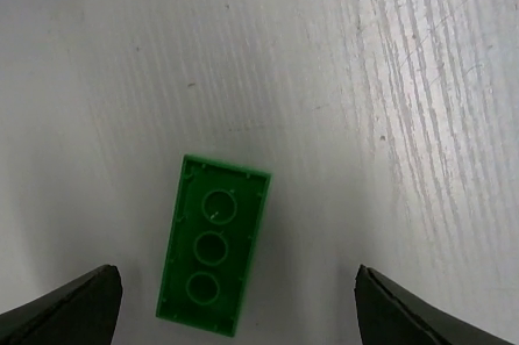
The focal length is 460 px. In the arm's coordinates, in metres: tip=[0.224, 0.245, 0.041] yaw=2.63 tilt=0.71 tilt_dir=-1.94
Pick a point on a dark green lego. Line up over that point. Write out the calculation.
Dark green lego: pixel (221, 199)
Going straight down, the gripper lands at: (245, 261)
Gap right in the image ~ -0.009 m
Gap up in the image ~ 0.024 m
Image right, in the arm's axes = (cos(yaw), sin(yaw)) = (cos(2.63), sin(2.63)) = (-0.872, 0.490)
Image up, in the arm's axes = (-sin(yaw), cos(yaw)) = (-0.490, -0.872)
Move = gap right * image right + gap up * image up = -0.009 * (-0.872, 0.490) + 0.024 * (-0.490, -0.872) = (-0.004, -0.025) m
Goal = tip + move = (0.224, 0.245) + (-0.004, -0.025) = (0.220, 0.220) m
Distance to move = sqrt((-0.004)**2 + (-0.025)**2) = 0.025 m
Lined up before moving (within 0.02 m)? 0.025 >= 0.02, so no
